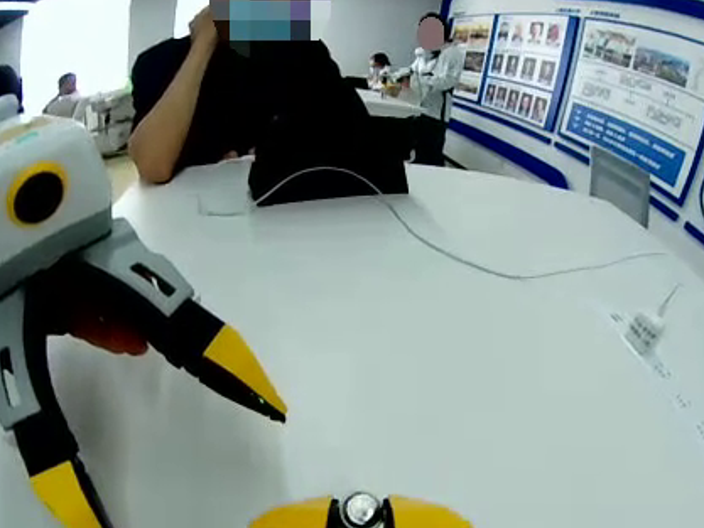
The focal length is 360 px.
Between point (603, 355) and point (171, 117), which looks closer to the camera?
point (603, 355)

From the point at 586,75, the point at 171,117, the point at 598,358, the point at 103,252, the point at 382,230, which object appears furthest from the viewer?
the point at 586,75

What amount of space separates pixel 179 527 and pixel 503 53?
380.0cm

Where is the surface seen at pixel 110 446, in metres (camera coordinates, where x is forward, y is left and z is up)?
(0.153, 0.144, -0.098)

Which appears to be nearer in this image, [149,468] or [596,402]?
[149,468]

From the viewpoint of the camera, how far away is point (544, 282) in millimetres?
363

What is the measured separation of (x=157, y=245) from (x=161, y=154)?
24.1cm

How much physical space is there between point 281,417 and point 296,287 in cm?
17.1

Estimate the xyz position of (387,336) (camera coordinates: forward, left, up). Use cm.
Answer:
(26.0, -2.6, -5.4)

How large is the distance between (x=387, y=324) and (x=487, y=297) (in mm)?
113

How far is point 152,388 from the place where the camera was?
194 mm

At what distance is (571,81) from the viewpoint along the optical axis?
6.815ft

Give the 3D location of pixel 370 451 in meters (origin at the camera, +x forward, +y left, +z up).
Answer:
(0.176, -0.010, -0.102)

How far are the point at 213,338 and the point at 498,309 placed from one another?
10.09 inches

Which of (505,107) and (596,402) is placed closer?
(596,402)

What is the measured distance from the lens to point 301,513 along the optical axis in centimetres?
7.6

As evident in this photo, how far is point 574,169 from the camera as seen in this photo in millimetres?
2193

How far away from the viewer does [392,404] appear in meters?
0.21

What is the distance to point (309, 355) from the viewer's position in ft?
0.77

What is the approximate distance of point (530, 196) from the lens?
0.67m

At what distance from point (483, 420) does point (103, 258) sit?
23.1 cm

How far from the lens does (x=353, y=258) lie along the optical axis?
0.35 meters

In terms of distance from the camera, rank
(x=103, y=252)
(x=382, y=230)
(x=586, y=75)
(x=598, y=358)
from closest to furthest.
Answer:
(x=103, y=252) < (x=598, y=358) < (x=382, y=230) < (x=586, y=75)
